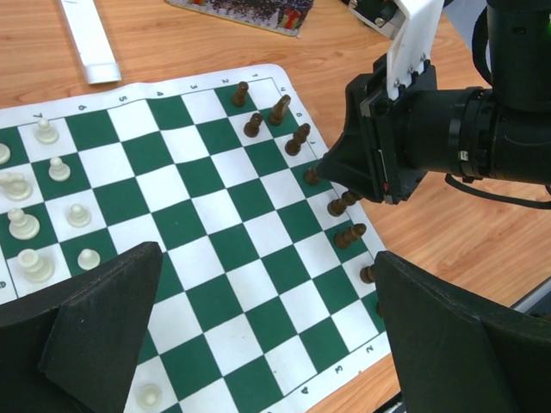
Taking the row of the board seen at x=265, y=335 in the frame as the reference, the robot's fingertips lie above it.
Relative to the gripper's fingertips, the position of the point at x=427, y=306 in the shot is lower.
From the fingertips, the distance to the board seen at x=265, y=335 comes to 0.185 meters.
